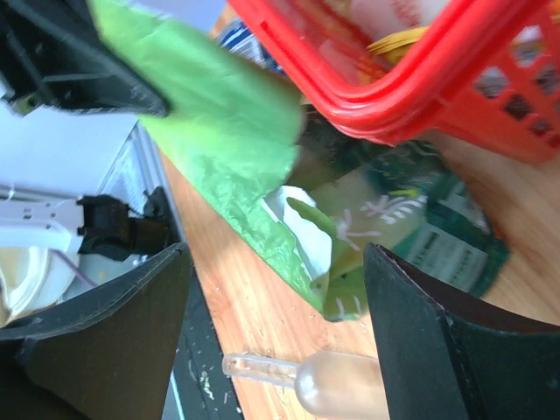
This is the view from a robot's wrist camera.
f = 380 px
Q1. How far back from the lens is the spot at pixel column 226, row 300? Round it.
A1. Roughly 52 centimeters from the viewpoint.

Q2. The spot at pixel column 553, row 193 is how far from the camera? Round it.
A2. 27 centimeters.

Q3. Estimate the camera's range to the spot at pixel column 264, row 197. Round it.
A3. Looks like 21 centimeters.

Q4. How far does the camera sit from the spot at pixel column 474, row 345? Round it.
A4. Looks like 6 centimeters.

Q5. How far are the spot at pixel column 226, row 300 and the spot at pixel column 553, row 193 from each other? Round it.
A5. About 39 centimeters, straight-line.

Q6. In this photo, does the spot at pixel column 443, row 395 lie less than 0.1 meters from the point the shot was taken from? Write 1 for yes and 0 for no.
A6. 1

